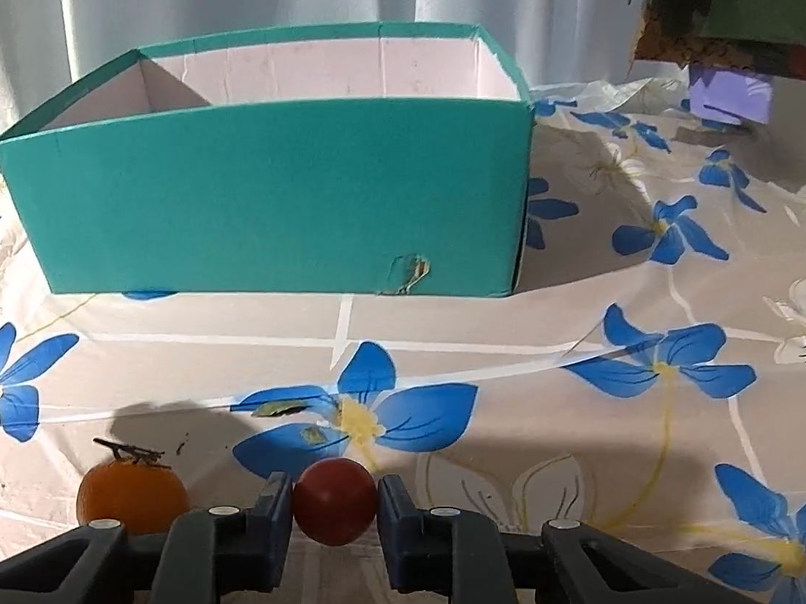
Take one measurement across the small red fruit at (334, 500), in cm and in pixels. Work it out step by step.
True span ≈ 2.1 cm
Endpoints: (334, 458), (334, 546)
Apparent span = 546 - 458 = 88 px
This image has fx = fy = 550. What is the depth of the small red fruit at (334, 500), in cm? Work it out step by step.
Distance = focal length · true span / apparent span = 550 · 2.1 / 88 = 13.1 cm
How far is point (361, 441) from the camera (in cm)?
22.2
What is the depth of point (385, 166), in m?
0.236
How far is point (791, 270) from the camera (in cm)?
28.3
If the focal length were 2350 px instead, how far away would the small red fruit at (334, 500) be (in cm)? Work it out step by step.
Distance = focal length · true span / apparent span = 2350 · 2.1 / 88 = 56.1 cm
